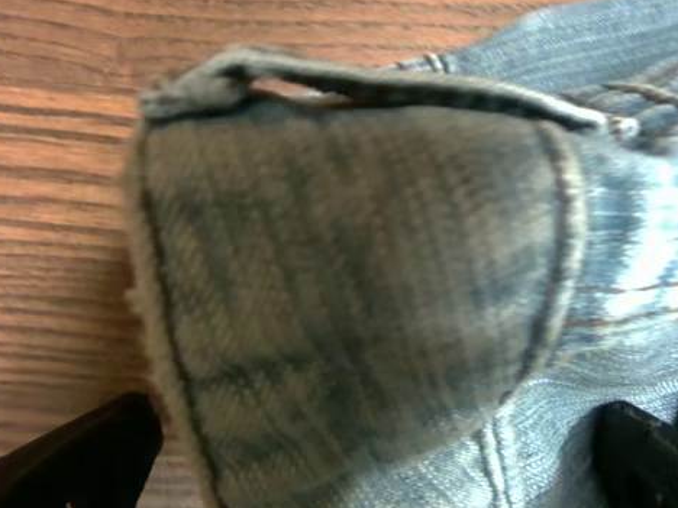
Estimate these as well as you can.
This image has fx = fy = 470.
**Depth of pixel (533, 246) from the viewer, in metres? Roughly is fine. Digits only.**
0.08

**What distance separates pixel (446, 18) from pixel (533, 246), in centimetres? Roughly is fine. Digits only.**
7

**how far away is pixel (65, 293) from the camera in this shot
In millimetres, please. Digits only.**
119

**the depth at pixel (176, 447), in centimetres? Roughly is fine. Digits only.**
12

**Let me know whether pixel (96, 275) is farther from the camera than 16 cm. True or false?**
False

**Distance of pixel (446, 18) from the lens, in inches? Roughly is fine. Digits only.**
5

